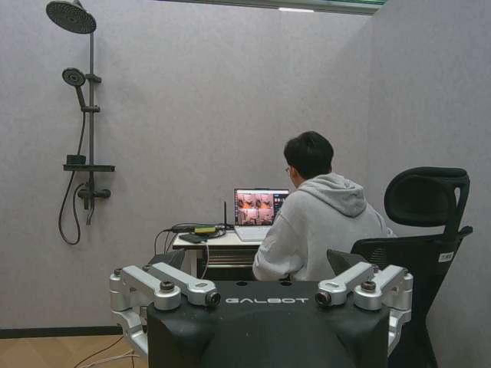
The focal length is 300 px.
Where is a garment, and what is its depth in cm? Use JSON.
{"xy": [326, 215], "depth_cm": 104.1}
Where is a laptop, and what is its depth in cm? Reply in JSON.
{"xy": [256, 206], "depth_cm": 185.4}
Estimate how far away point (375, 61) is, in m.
2.008
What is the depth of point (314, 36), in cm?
203.0
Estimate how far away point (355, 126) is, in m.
2.094
